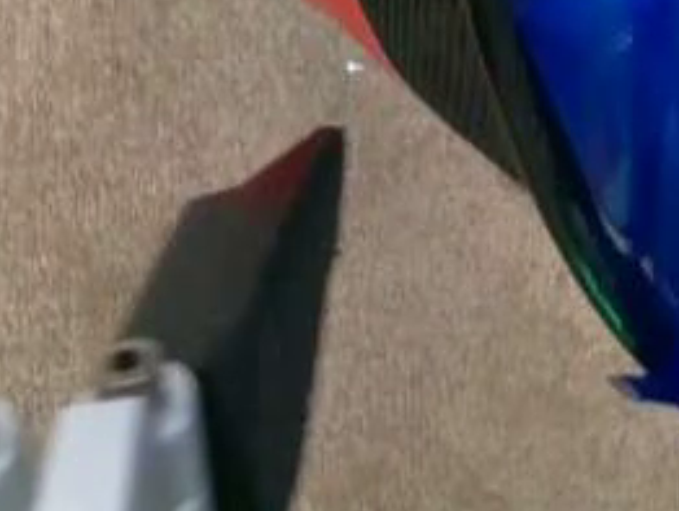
straight-line distance point (555, 374) to point (146, 11) (cm)	26
point (555, 374) z distance from camera (cm)	47
depth to point (377, 138) (cm)	46
depth at point (478, 203) (cm)	47
point (146, 11) z-depth (cm)	44
